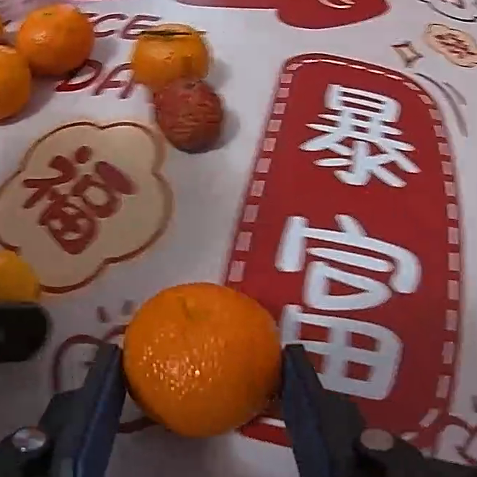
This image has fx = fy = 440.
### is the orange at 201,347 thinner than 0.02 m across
nope

